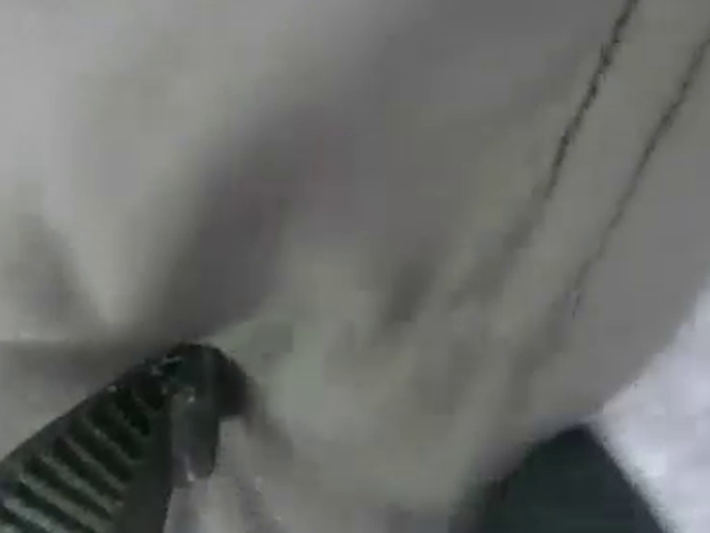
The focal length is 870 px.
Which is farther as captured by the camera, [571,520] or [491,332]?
[491,332]

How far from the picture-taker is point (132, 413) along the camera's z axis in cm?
11.4

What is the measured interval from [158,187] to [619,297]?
61 millimetres

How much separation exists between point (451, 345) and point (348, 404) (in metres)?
0.016

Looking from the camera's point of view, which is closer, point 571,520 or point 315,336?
point 571,520

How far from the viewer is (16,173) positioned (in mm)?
113

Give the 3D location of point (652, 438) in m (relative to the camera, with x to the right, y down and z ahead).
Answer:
(0.042, 0.024, 0.130)

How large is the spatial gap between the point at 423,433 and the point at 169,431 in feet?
0.113

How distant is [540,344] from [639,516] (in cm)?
2.6

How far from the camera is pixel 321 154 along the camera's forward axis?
0.110 m

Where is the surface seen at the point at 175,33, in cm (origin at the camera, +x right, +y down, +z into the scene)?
(-2.2, -2.8, 10.3)

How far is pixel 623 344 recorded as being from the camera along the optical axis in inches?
4.63

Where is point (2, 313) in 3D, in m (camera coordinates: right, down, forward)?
(-0.051, 0.007, 0.124)

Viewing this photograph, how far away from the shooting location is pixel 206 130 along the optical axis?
10.9 cm

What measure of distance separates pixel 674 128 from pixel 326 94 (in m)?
0.041

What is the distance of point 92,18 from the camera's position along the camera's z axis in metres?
0.103

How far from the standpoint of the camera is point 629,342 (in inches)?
4.62

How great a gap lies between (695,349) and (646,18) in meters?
0.046

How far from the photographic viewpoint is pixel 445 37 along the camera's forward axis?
0.103 m

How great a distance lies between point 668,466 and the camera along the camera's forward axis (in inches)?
5.26
